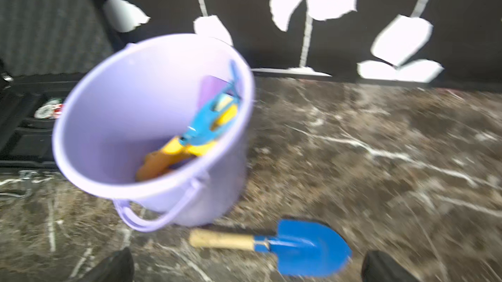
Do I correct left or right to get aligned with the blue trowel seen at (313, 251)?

right

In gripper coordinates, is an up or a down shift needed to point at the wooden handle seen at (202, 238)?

down

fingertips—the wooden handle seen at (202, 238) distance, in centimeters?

25.0 centimeters

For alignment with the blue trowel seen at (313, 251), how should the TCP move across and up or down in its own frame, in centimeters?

8.6 centimeters right, then 18.7 centimeters down

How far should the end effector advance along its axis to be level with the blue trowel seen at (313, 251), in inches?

5.7 inches

